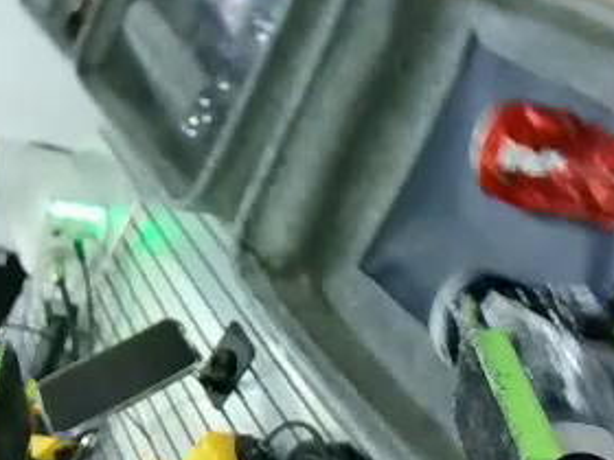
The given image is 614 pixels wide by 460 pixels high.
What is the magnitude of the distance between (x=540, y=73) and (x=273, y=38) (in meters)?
0.165

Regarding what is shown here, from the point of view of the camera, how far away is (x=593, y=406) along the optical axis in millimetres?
352

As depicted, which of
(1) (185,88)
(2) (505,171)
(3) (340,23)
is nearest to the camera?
(2) (505,171)

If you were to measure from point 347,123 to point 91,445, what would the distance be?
0.689 m

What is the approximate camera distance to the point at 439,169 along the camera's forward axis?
1.547 feet

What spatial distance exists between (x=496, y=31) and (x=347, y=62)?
90mm

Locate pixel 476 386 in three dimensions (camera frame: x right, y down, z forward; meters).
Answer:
(0.030, 0.028, 0.138)

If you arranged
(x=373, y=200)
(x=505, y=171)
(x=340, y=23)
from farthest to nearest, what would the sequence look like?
(x=373, y=200) → (x=340, y=23) → (x=505, y=171)

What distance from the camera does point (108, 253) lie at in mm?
1064

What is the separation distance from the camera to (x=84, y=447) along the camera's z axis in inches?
38.96

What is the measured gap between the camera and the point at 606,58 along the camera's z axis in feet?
1.255

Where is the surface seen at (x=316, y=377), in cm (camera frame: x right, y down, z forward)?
(0.6, 7.6, 40.4)

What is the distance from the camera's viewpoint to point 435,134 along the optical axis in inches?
18.82

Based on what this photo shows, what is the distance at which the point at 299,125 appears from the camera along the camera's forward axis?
46.7 centimetres

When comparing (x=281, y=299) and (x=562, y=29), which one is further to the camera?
(x=281, y=299)

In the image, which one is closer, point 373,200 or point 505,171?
point 505,171

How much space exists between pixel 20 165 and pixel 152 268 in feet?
0.839

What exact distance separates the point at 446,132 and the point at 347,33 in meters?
0.084

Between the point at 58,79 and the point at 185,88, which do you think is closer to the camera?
the point at 185,88

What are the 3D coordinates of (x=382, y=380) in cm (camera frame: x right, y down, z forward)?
(4.4, 8.6, 45.1)

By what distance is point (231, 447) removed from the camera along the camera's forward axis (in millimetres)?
733

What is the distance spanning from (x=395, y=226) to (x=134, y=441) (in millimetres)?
565

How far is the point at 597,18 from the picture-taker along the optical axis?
31.2cm
